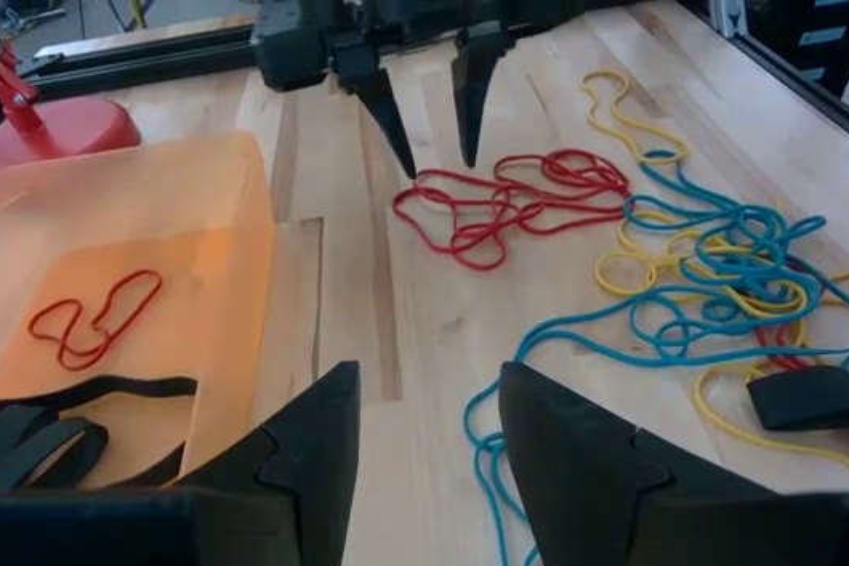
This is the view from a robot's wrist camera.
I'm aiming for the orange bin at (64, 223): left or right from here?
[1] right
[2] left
2

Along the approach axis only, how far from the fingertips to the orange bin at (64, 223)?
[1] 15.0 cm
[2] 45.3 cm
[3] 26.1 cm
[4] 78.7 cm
3

